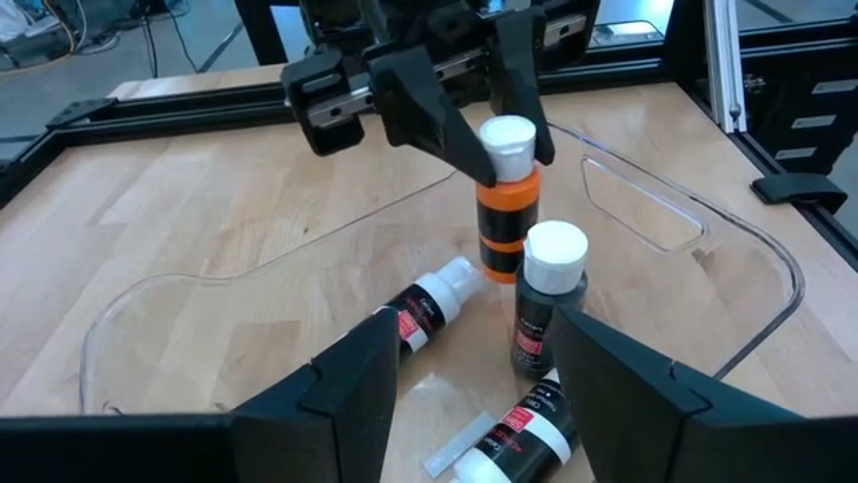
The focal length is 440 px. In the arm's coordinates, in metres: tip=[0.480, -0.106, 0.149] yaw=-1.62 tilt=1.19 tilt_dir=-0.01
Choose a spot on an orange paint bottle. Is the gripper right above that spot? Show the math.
Orange paint bottle: pixel (508, 201)
Where the gripper would land: below the picture
Gap right in the picture ≈ 0.020 m
Gap up in the picture ≈ 0.086 m
Picture right, in the arm's axes = (cos(yaw), sin(yaw)) = (cos(-1.62), sin(-1.62)) = (-0.049, -0.999)
Picture up, in the arm's axes = (-sin(yaw), cos(yaw)) = (0.999, -0.049)
Move = gap right × picture right + gap up × picture up = 0.020 × (-0.049, -0.999) + 0.086 × (0.999, -0.049) = (0.085, -0.024) m
New position = tip + move = (0.480, -0.106) + (0.085, -0.024) = (0.565, -0.130) m
Distance to move = √(0.085² + (-0.024)²) = 0.088 m
Lined up (within 0.02 m)? 0.088 ≥ 0.02, so no
